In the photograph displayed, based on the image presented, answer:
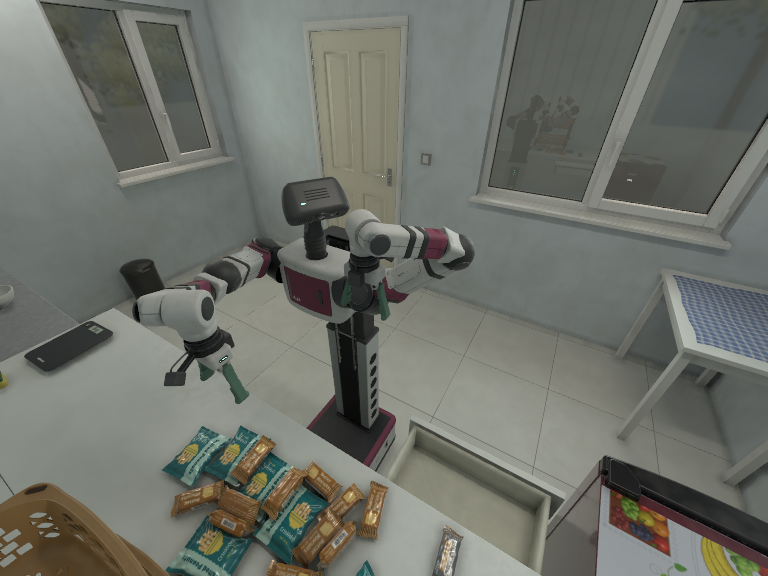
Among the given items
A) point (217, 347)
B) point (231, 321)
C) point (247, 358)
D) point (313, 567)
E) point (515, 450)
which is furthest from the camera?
point (231, 321)

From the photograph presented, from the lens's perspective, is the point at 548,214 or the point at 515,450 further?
the point at 548,214

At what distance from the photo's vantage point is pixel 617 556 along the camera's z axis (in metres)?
0.65

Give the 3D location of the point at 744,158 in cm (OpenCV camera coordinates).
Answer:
(189.5, -68.1, 166.1)

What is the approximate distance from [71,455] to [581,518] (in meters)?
1.37

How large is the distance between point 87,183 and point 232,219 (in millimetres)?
1294

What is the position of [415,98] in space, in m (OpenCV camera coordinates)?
(0.226, -1.362, 2.271)

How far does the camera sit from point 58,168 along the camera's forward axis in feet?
7.41

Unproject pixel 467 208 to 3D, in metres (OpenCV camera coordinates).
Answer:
(0.655, -0.623, 2.478)

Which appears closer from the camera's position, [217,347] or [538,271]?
[217,347]

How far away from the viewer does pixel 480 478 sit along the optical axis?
93.2cm

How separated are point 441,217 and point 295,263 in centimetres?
190.0

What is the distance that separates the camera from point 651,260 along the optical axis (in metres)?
2.03

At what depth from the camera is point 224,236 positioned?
3.57m

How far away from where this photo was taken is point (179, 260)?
3207 millimetres

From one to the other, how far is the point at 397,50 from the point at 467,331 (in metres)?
2.12

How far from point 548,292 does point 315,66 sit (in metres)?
2.58

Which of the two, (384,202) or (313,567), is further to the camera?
(384,202)

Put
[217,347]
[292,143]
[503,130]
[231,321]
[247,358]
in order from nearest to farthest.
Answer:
[217,347] → [247,358] → [231,321] → [292,143] → [503,130]

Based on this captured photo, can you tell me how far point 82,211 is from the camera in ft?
8.01

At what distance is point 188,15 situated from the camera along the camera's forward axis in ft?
8.85

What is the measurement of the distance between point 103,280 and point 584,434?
379.0cm

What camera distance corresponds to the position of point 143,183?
8.981 ft
